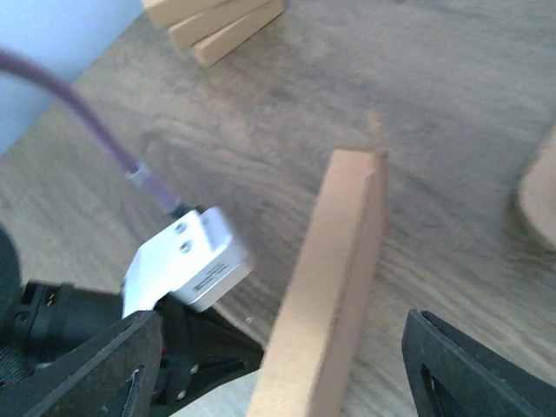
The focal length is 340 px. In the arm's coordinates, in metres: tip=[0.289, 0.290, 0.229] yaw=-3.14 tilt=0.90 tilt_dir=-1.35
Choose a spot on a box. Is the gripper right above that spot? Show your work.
Box: at (304, 373)
Going straight down, the gripper lands at: (323, 345)
Gap right in the picture ≈ -0.010 m
Gap up in the picture ≈ -0.013 m
Picture right, in the arm's axes = (cos(yaw), sin(yaw)) = (cos(-3.14), sin(-3.14)) = (-1.000, -0.002)
Picture up, in the arm's axes = (-sin(yaw), cos(yaw)) = (0.002, -1.000)
Move = gap right * picture right + gap up * picture up = -0.010 * (-1.000, -0.002) + (-0.013) * (0.002, -1.000) = (0.010, 0.013) m
Goal = tip + move = (0.289, 0.290) + (0.010, 0.013) = (0.299, 0.303) m
Distance to move = sqrt(0.010^2 + 0.013^2) = 0.016 m
Lined up (within 0.02 m)? 0.016 < 0.02, so yes
